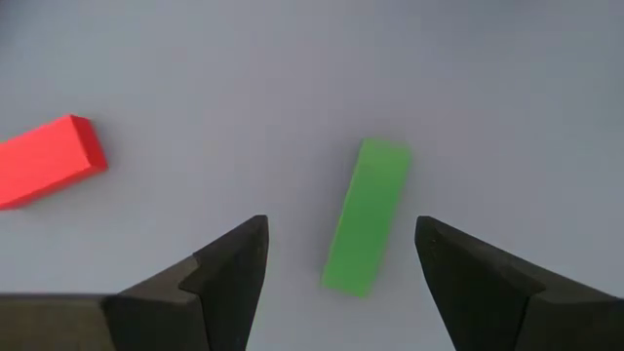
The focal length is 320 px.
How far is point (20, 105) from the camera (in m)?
0.170
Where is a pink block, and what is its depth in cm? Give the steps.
Position in the image: (49, 161)
Endpoints: (31, 130), (56, 190)
Apparent size = √((56 − 31)² + (190 − 130)²) = 65 px
Real size ≈ 3.1 cm
Distance = focal length × real size ÷ apparent size = 320 × 3.1 ÷ 65 = 15.3 cm
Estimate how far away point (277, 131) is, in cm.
16.7
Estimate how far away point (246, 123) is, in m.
0.167
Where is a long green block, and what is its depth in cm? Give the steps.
Position in the image: (368, 214)
Endpoints: (344, 292), (389, 141)
Apparent size = √((389 − 344)² + (292 − 141)²) = 158 px
Real size ≈ 7.6 cm
Distance = focal length × real size ÷ apparent size = 320 × 7.6 ÷ 158 = 15.4 cm
